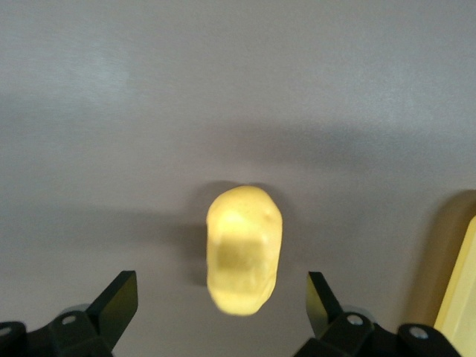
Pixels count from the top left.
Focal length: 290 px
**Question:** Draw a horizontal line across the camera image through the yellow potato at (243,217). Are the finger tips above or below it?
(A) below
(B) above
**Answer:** A

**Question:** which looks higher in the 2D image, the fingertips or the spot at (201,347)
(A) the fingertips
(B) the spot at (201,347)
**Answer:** A

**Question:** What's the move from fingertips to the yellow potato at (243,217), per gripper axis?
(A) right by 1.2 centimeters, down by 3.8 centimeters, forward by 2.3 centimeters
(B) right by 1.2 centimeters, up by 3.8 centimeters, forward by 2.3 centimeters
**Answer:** B

